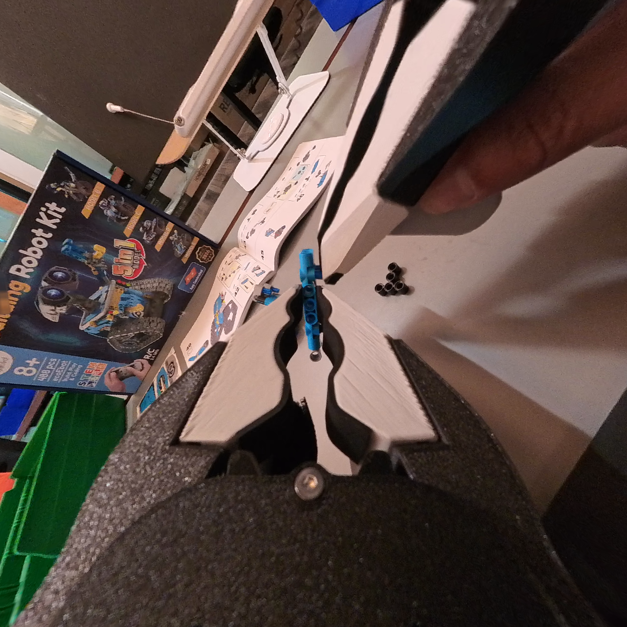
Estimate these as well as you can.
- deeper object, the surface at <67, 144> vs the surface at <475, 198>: surface at <67, 144>
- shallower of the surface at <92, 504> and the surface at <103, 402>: surface at <92, 504>
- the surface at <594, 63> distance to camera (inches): 2
